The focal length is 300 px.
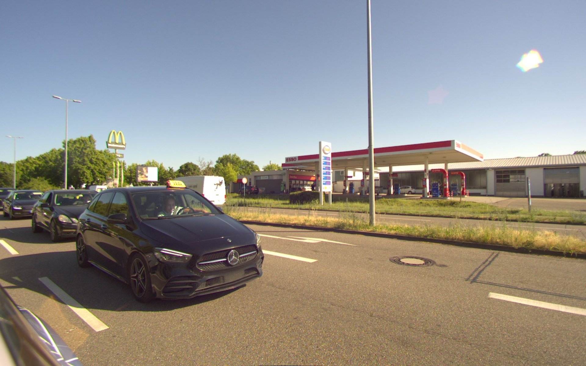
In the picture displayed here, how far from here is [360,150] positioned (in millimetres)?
37684

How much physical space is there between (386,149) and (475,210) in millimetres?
14814

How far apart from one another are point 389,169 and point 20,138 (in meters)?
67.3

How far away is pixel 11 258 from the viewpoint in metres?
6.70

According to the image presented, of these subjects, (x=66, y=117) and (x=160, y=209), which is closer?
(x=160, y=209)

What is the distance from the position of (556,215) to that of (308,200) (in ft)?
64.2

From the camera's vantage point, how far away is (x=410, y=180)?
56.6 meters

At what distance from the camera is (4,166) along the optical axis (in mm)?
56062

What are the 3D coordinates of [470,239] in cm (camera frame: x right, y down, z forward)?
(454, 140, 759)

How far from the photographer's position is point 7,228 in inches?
484

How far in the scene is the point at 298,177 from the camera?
57636 millimetres

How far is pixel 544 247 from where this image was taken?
6582mm

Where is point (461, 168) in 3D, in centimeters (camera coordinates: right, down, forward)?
(2916, -225, 5140)

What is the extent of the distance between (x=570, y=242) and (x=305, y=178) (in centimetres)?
5305

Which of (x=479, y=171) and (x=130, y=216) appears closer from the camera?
(x=130, y=216)

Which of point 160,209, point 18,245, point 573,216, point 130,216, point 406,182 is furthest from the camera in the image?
point 406,182

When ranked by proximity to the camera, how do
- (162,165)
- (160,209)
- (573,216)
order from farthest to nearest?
(162,165), (573,216), (160,209)

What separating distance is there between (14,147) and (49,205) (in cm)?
5714

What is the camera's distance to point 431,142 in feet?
106

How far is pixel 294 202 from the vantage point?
33363mm

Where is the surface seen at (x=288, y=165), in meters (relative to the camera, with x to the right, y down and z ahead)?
(0.09, -2.81, 54.21)

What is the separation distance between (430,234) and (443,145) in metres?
26.7
